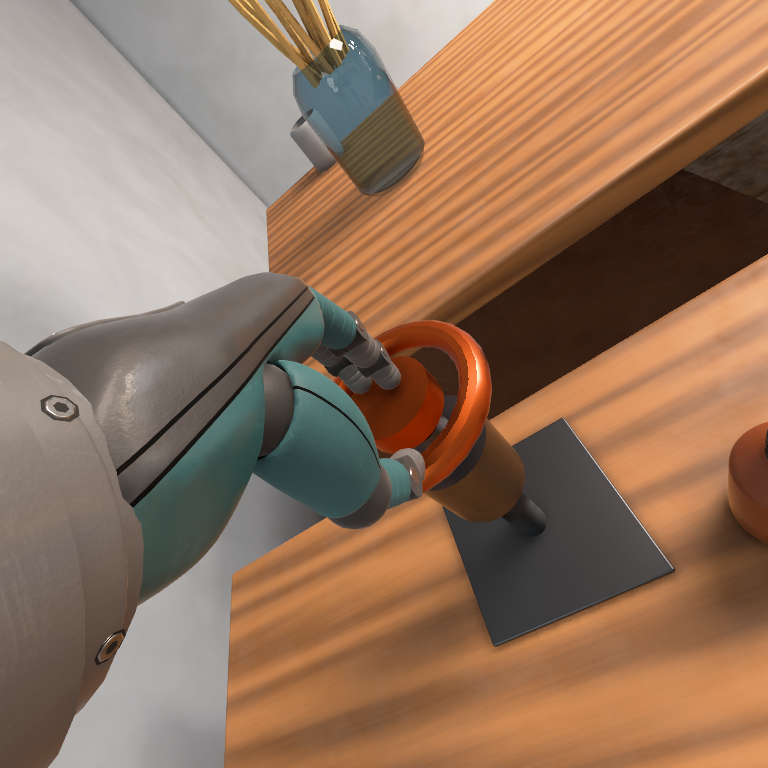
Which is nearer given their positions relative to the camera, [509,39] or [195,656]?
[195,656]

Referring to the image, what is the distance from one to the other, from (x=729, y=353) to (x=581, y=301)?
72.4 centimetres

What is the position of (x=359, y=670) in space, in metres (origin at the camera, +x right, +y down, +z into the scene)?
(-0.025, 0.292, 0.409)

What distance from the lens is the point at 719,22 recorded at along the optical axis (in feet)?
1.946

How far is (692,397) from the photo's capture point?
363 millimetres

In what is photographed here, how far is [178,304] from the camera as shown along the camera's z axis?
9.8 centimetres

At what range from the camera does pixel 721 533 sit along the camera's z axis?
30.5cm

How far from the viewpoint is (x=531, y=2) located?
103.1cm

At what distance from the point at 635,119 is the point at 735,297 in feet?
1.212

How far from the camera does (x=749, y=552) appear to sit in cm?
29.1

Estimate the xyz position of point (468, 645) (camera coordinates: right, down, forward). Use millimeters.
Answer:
(77, 238, 364)

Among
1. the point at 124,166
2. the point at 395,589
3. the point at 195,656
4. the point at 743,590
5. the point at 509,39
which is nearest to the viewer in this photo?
the point at 743,590

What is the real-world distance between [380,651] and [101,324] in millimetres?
440

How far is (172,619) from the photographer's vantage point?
0.837m

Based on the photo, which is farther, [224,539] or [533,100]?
[224,539]

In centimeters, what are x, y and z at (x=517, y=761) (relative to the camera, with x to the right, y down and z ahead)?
(10.2, 28.7, 30.5)

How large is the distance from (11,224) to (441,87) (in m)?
1.204

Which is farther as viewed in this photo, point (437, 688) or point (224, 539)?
point (224, 539)

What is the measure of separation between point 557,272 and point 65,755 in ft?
4.603

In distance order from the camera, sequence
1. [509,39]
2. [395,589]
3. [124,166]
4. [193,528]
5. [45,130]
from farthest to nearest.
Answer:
[124,166] → [45,130] → [509,39] → [395,589] → [193,528]

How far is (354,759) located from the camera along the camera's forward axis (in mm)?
370

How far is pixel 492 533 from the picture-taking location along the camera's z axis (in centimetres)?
39.7

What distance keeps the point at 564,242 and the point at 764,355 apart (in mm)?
325
